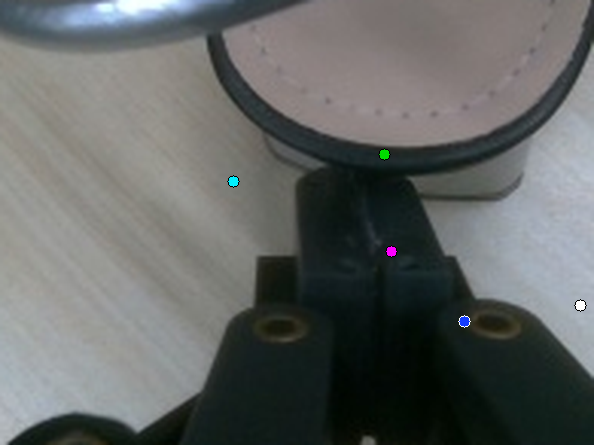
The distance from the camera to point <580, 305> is 125mm.
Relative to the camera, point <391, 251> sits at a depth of 81mm.
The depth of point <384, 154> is 88mm.
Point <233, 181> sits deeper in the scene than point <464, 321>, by 63mm.
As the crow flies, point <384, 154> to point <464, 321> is 26mm.
